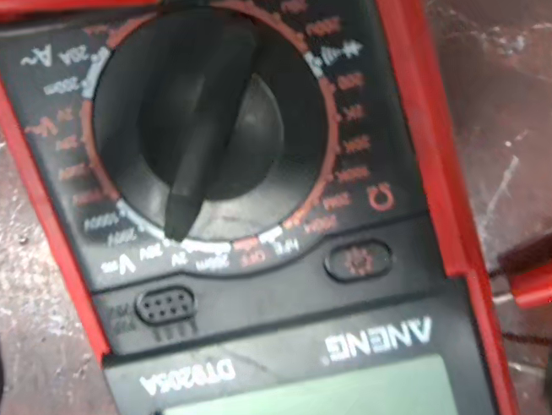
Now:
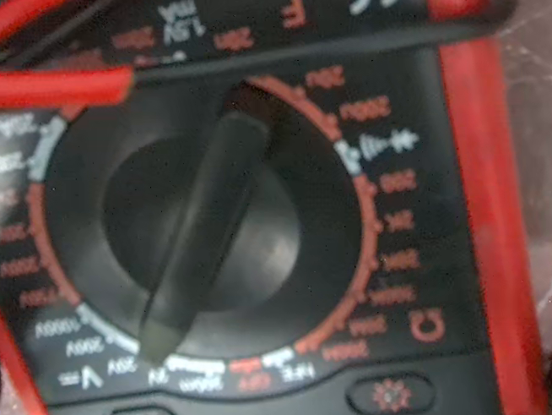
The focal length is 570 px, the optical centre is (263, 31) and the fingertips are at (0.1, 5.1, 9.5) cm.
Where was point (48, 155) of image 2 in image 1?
[96, 77]
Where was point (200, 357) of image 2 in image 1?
[211, 239]
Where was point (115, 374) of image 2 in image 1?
[145, 260]
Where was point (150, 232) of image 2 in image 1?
[171, 134]
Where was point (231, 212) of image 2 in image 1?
[229, 112]
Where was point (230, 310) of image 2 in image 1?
[231, 196]
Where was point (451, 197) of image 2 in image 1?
[390, 91]
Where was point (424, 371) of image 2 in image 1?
[381, 237]
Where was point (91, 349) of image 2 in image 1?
[127, 239]
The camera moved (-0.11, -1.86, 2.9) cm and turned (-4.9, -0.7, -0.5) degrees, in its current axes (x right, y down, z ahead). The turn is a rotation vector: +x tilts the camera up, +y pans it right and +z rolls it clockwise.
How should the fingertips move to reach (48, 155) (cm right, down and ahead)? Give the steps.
In image 1: (96, 77)
Lens distortion: small
With the camera's turn undone = (96, 77) rotated by (4.9, 0.7, 0.5) degrees = (104, 27)
Disparity in y = 27 − 155 = -128 px
Pixels from centre = 27 − 31 = -4 px
Depth = (focal length × move down − pixels from centre × move ahead) ÷ disparity = (570 × (-1.86) − (-4) × 2.9) ÷ (-128) = (-1060.2 − (-11.6)) ÷ (-128) = -1048.6 ÷ (-128) = 8.2 cm
Right of the camera = (x − centre x) × depth ÷ focal length = (48 − 263) × 8.2 ÷ 570 = -3.1 cm
Down from the camera = (y − centre y) × depth ÷ focal length = (155 − 31) × 8.2 ÷ 570 = 1.8 cm
Offset = (right, down, depth) − fingertips = (-3.1, 1.8, 8.2) − (0.1, 5.1, 9.5) = (-3.2, -3.3, -1.3) cm
Between the fingers? no
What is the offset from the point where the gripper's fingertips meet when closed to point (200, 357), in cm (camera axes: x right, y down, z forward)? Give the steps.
In image 1: (211, 239)
Lens distortion: small
With the camera's turn undone = (211, 239) rotated by (4.9, 0.7, 0.5) degrees = (218, 185)
Disparity in y = 185 − 357 = -172 px
Pixels from centre = 185 − 31 = 154 px
Depth = (focal length × move down − pixels from centre × move ahead) ÷ disparity = (570 × (-1.86) − 154 × 2.9) ÷ (-172) = (-1060.2 − 446.6) ÷ (-172) = -1506.8 ÷ (-172) = 8.8 cm
Right of the camera ≈ -1.0 cm
Down from the camera ≈ 4.7 cm
Offset = (right, down, depth) − fingertips = (-1.0, 4.7, 8.8) − (0.1, 5.1, 9.5) = (-1.1, -0.4, -0.7) cm
Between the fingers? yes
